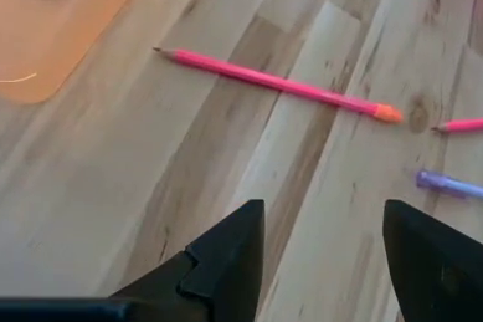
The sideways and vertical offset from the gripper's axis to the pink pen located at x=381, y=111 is 5.5 cm to the right and 2.1 cm down.
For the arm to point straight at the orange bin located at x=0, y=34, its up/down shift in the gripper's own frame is 4.0 cm up.
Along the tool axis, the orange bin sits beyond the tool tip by 14.8 cm.
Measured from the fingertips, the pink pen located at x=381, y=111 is 21.0 cm away.
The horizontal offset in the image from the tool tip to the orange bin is 18.5 cm to the left.
